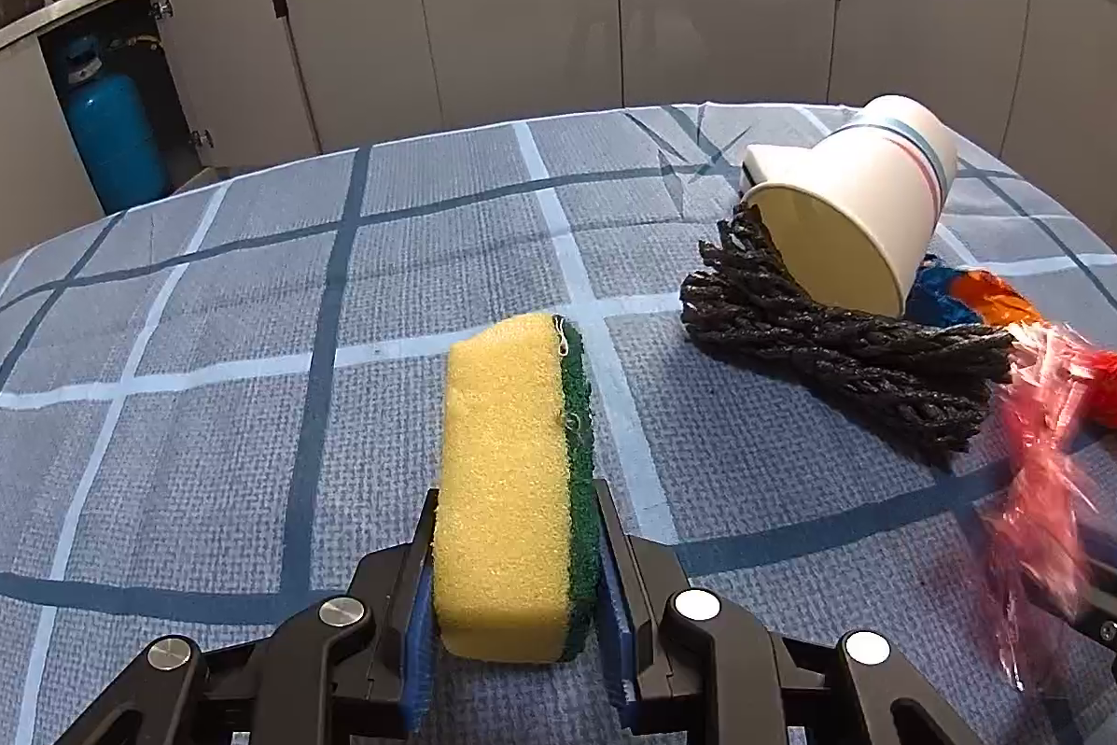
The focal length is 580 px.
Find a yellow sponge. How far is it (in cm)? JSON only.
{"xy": [514, 594], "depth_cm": 8.7}
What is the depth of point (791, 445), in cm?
16.5
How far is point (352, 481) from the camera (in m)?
0.176
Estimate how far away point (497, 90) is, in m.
1.174
